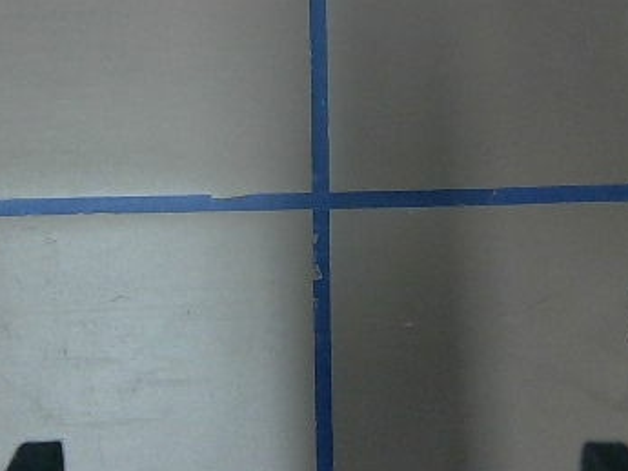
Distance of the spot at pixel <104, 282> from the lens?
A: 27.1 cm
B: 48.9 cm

B

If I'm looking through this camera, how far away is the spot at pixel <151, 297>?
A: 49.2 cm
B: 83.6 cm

A

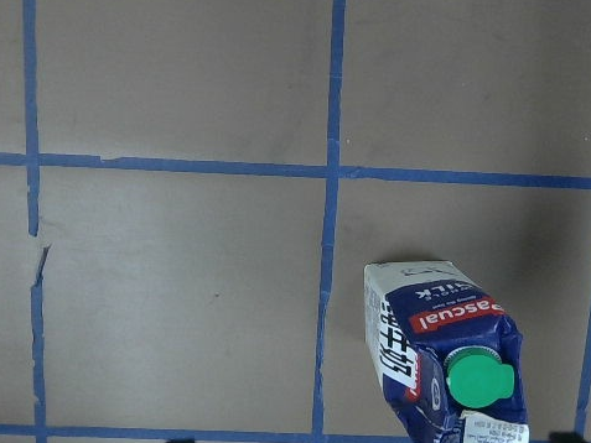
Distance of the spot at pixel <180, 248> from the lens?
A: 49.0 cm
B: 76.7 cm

A

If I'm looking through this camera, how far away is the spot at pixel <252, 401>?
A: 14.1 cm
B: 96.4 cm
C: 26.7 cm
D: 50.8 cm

D

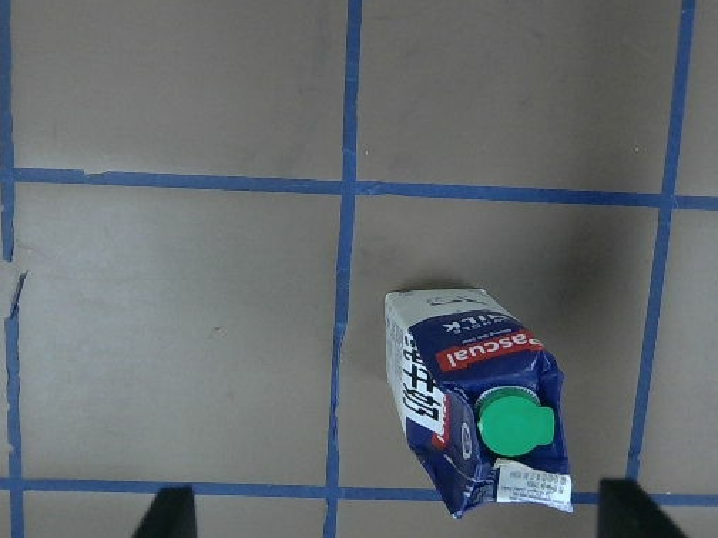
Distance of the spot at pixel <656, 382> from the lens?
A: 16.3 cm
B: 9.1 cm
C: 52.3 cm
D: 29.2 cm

C

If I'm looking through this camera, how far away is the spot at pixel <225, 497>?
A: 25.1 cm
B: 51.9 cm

B

